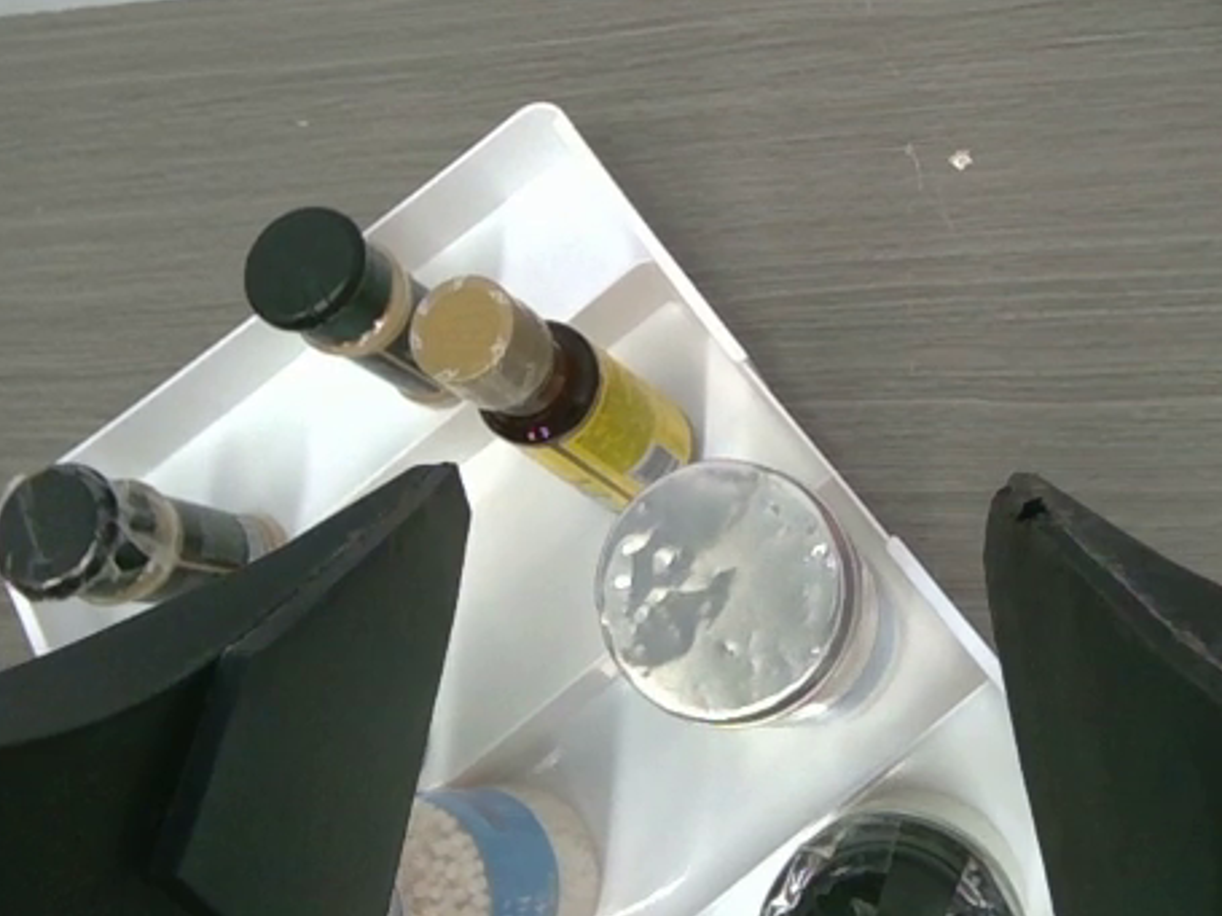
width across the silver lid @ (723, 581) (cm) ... 5.6
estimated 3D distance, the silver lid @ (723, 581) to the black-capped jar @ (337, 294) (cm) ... 17.0
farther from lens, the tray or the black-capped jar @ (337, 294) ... tray
